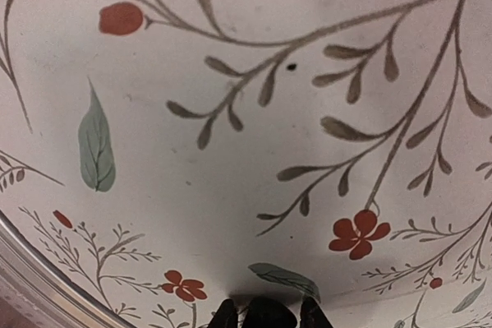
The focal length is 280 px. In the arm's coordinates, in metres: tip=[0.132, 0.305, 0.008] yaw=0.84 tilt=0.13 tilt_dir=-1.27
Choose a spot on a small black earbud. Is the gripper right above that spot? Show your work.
Small black earbud: at (267, 318)
Spot straight below the gripper: (267, 309)
Gap right in the image ~ 0.000 m
Gap up in the image ~ -0.001 m
Image right, in the arm's axes = (cos(yaw), sin(yaw)) = (cos(0.84), sin(0.84)) = (0.667, 0.745)
Image up, in the arm's axes = (-sin(yaw), cos(yaw)) = (-0.745, 0.667)
Move = gap right * image right + gap up * image up = 0.000 * (0.667, 0.745) + (-0.001) * (-0.745, 0.667) = (0.001, -0.001) m
Goal = tip + move = (0.132, 0.305) + (0.001, -0.001) = (0.133, 0.304) m
Distance to move = sqrt(0.001**2 + (-0.001)**2) = 0.001 m
Lined up (within 0.02 m)? 0.001 < 0.02, so yes
